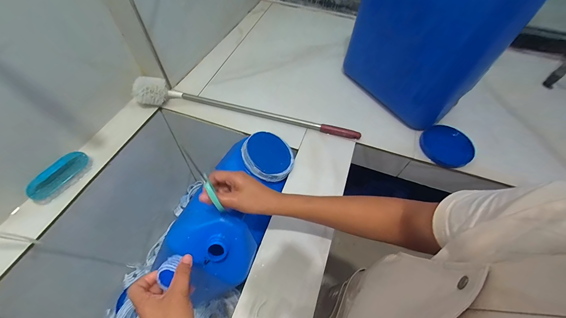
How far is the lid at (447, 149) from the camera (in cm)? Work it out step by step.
Endpoints: (419, 146), (474, 146)
Physical size ≈ 13.6 cm
Size in the image = 474 - 419 = 55 px
Focal length ≈ 250 px
Depth = focal length * physical size / size in the image = 250 * 13.6 / 55 = 61.8 cm
